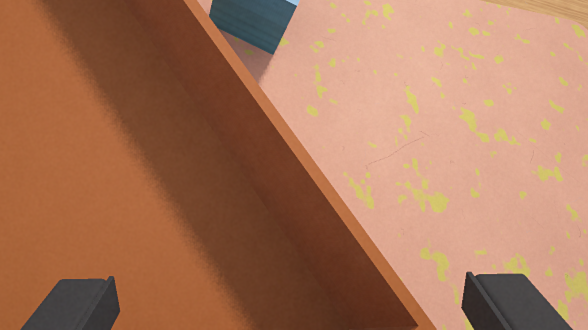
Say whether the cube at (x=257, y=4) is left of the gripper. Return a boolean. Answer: True
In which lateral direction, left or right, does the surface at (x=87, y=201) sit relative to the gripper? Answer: left
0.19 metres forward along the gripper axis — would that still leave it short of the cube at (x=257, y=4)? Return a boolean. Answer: False
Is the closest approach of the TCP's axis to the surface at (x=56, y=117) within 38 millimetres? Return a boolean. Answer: False
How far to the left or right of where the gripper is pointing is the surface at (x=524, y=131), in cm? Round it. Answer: right: 12
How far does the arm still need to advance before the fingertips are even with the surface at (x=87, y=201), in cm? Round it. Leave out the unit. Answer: 4
